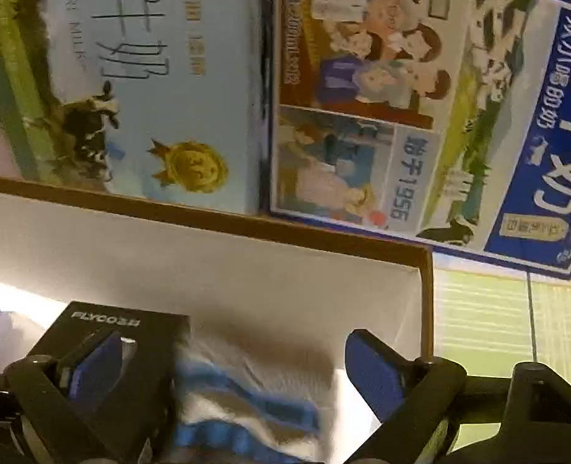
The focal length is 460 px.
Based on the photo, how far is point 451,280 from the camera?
0.354 m

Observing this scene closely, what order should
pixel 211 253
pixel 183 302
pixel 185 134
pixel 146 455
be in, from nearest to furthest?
1. pixel 146 455
2. pixel 211 253
3. pixel 183 302
4. pixel 185 134

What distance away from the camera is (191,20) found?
0.249 metres

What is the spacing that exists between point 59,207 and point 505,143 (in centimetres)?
29.3

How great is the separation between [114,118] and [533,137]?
29.6 cm

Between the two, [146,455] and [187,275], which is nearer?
[146,455]

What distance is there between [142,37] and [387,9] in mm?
154

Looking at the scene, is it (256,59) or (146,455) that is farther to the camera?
(256,59)

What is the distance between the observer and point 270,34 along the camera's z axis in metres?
0.285

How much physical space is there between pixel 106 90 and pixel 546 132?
0.305m

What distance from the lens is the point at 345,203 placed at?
0.368 meters

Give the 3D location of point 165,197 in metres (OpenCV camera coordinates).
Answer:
(-0.093, -0.027, 0.352)

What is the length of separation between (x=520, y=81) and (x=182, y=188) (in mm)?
254

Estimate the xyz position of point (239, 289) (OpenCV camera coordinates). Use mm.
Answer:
(-25, 31, 251)

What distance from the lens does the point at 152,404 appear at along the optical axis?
0.200 meters

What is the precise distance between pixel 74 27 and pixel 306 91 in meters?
0.165

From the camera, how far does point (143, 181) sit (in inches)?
13.46

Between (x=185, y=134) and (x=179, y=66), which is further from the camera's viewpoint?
(x=185, y=134)

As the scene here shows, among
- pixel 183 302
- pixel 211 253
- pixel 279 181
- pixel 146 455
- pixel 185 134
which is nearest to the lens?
pixel 146 455

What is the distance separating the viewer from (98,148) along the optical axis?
32.4 centimetres

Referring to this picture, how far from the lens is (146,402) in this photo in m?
0.197

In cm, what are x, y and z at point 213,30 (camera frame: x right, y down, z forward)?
(-4.0, -11.9, 25.3)

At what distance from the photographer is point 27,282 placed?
0.303 metres
